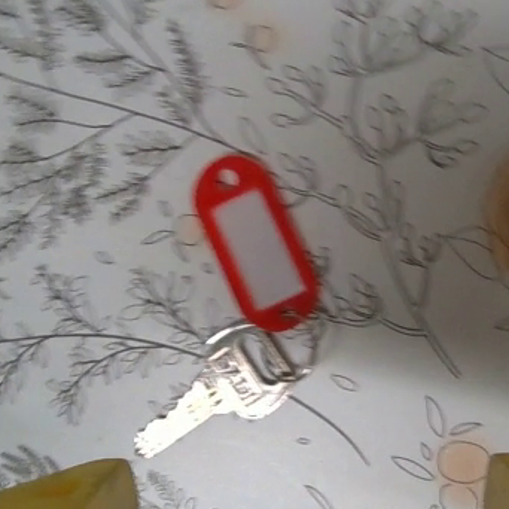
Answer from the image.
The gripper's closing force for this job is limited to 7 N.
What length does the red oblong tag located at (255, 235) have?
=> 4.9 centimeters.
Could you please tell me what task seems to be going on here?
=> The gripper seems to be positioned over a tagged key, possibly to pick it up.
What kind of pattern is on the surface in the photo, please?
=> The pale surface has a botanical pattern of thin dark branches, leaves and buds, with some peach-coloured round shapes.
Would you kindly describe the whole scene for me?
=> A silvery metal key on a ring, attached to a red plastic tag with a blank pale label, lies on a light surface printed with plants. Yellowish tips, probably the gripper's fingers, show at the lower corners of the view.
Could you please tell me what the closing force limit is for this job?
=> The closing force limit is 7 N.
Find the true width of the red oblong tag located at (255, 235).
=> 2.3 centimeters.
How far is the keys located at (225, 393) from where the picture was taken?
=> 16.0 centimeters.
